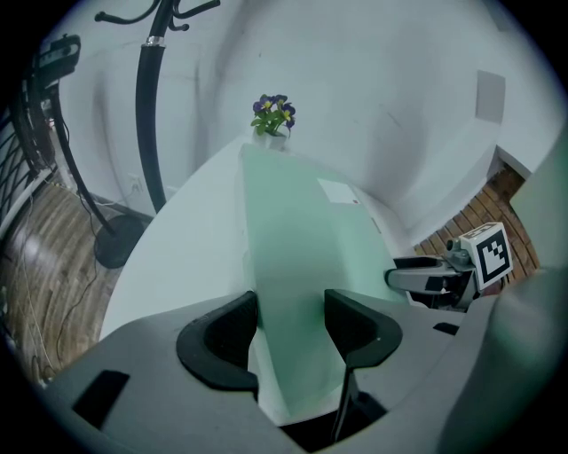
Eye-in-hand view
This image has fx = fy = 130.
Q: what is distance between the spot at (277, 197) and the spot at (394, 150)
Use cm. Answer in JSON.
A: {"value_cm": 56.7}
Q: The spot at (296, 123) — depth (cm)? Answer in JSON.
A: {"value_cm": 36.6}
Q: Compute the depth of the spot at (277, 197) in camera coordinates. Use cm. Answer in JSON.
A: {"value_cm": 13.0}
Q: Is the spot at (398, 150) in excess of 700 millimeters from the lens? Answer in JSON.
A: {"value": false}
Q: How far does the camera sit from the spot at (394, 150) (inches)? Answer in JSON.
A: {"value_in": 15.6}
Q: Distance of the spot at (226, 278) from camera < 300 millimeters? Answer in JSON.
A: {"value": true}
